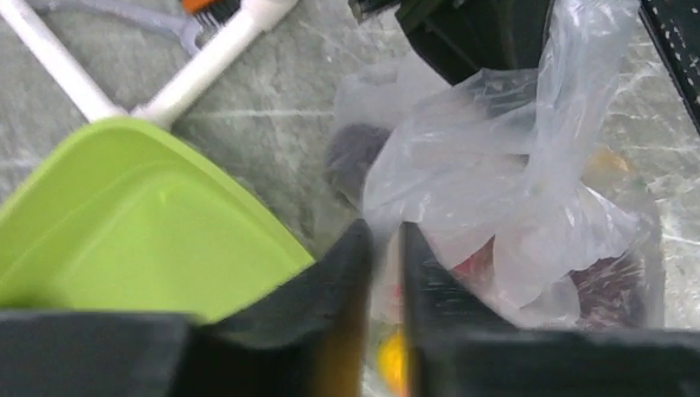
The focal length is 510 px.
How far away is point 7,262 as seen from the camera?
0.43 metres

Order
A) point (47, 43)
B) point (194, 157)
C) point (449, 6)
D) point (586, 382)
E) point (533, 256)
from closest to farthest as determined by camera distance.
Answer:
point (586, 382), point (449, 6), point (533, 256), point (194, 157), point (47, 43)

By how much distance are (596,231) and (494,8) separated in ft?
0.39

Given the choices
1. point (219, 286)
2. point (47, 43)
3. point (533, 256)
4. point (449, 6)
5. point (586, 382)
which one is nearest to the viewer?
point (586, 382)

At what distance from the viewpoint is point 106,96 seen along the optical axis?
47.2 cm

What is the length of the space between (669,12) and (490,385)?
451mm

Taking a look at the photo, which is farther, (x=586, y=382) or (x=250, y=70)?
(x=250, y=70)

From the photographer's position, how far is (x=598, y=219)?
0.22 m

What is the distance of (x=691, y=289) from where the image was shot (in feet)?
1.15

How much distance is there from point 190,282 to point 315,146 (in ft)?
0.51

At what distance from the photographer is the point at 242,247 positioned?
43.8cm

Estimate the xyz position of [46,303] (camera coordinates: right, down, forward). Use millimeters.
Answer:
(-257, 89, 471)

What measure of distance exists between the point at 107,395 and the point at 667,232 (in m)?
0.41

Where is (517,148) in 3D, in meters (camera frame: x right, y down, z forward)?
(0.060, -0.018, 0.176)

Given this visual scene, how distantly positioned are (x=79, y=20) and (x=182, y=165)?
0.20 m

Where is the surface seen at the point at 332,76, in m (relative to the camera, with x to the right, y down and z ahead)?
(-0.014, -0.105, 0.440)

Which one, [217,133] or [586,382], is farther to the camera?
[217,133]

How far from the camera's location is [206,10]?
468 millimetres

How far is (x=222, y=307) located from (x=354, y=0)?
313mm

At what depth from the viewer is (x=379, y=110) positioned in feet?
1.40

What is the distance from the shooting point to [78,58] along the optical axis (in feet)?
1.66

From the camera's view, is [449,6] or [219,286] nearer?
[449,6]

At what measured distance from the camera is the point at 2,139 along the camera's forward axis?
51.4cm
